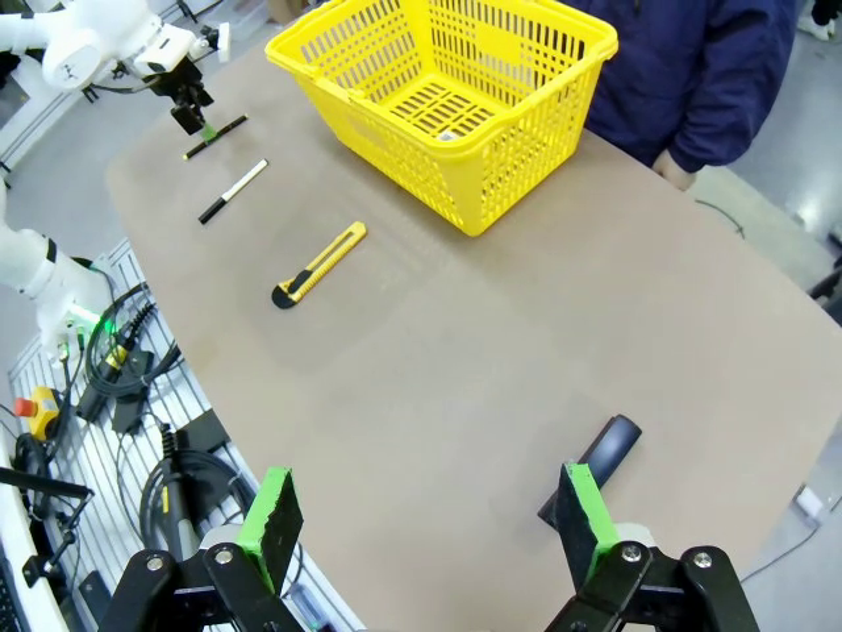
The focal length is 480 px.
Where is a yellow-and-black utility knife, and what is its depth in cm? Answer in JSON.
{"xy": [320, 263], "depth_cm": 57.0}
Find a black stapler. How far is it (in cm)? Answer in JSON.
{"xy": [612, 445], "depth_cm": 37.9}
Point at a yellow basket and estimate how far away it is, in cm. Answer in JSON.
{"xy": [447, 92], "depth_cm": 65.8}
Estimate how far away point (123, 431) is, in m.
0.70
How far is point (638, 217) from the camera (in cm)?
51.8
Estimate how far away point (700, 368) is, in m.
0.44
